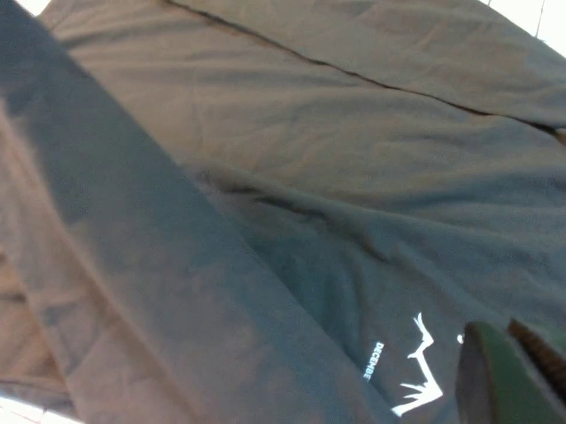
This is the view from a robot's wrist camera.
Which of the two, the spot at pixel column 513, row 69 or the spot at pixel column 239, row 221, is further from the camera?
The spot at pixel column 513, row 69
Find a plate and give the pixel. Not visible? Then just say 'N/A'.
N/A
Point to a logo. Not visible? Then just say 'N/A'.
column 420, row 371
